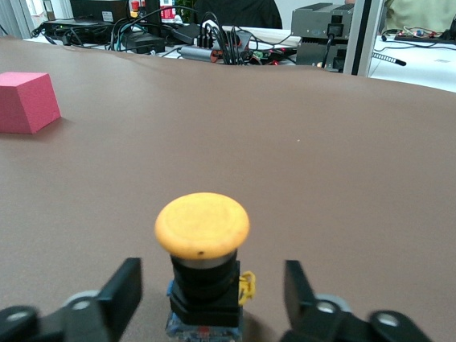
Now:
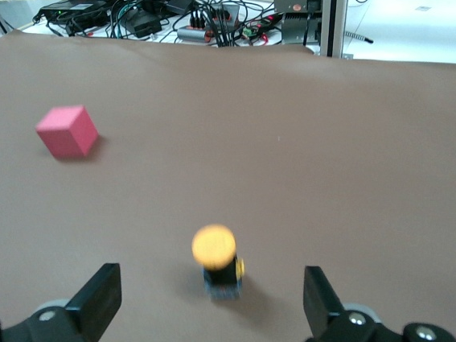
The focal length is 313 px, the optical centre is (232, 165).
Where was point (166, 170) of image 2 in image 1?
[139, 157]
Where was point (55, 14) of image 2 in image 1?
[55, 27]
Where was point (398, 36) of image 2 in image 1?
[423, 75]
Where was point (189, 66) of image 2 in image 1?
[189, 74]
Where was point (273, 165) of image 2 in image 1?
[291, 165]
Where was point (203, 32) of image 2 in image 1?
[209, 51]
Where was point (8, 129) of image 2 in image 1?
out of view
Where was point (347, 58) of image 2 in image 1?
[374, 78]
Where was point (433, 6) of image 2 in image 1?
[452, 60]
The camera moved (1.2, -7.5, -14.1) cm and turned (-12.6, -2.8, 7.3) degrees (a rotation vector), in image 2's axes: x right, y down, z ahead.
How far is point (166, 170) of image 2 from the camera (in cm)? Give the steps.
In image 1: (139, 157)
Lens distortion: small
Corrected for the turn = (139, 157) rotated by (12.6, 2.8, -7.3) degrees = (149, 99)
Shift in y = 99 - 170 = -71 px
Pixels from centre = 99 - 165 = -66 px
Depth = (focal length × move down - pixels from centre × move ahead) / shift = (313 × (-7.5) - (-66) × (-14.1)) / (-71) = (-2347.5 - 930.6) / (-71) = -3278.1 / (-71) = 46.2 cm
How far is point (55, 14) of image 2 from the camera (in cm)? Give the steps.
In image 1: (55, 27)
Lens distortion: small
Corrected for the turn = (55, 27) rotated by (12.6, 2.8, -7.3) degrees = (32, -33)
Shift in y = -33 - 14 = -47 px
Pixels from centre = -33 - 165 = -198 px
Depth = (focal length × move down - pixels from centre × move ahead) / shift = (313 × (-7.5) - (-198) × (-14.1)) / (-47) = (-2347.5 - 2791.8) / (-47) = -5139.3 / (-47) = 109.3 cm
